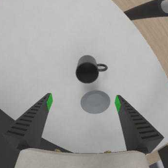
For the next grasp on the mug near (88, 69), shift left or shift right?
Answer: right
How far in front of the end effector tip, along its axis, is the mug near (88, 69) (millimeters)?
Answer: 304 mm forward.
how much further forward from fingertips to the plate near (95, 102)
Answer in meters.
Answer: 0.301 m more.
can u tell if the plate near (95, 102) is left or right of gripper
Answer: Looks like right.
